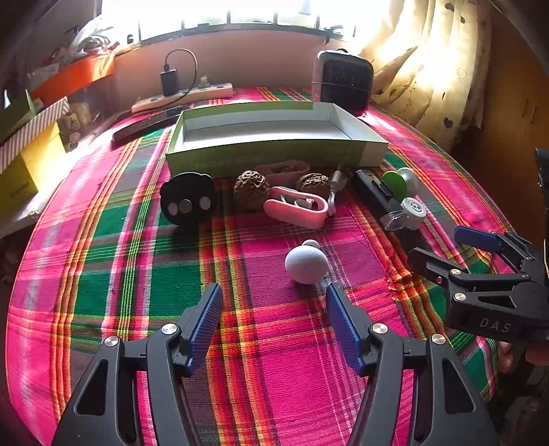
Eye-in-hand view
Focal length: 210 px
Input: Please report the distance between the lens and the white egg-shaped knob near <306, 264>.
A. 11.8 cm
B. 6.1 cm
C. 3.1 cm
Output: A
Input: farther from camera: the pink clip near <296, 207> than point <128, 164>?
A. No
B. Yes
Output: A
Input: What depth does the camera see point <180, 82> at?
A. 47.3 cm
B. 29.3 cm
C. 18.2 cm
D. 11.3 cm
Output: A
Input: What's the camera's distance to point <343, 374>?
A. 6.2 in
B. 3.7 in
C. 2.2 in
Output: B
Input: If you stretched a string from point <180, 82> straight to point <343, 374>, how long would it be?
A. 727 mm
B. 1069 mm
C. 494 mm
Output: A
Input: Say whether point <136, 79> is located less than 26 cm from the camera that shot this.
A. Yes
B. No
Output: B
